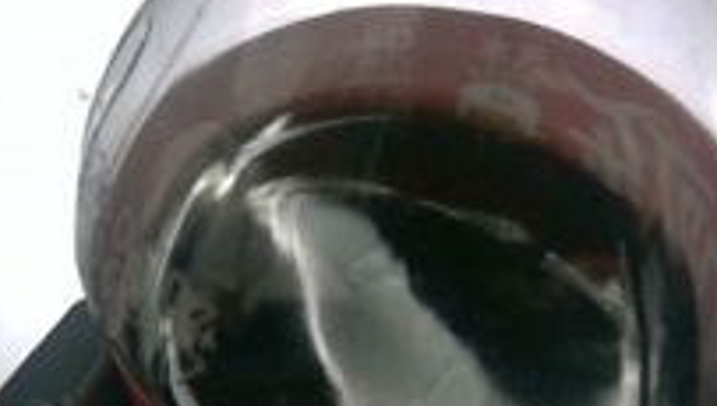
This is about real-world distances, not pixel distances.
Euclidean distance the spot at pixel column 26, row 315 to the spot at pixel column 22, row 174: 6.1 cm
measured depth of the spot at pixel column 22, row 174: 26.5 cm
the spot at pixel column 86, row 86 distance from the spot at pixel column 83, row 40: 2.9 cm
greater camera distance (the spot at pixel column 86, row 86, the spot at pixel column 26, row 315): The spot at pixel column 86, row 86
the spot at pixel column 83, row 40 distance from lens: 31.5 cm
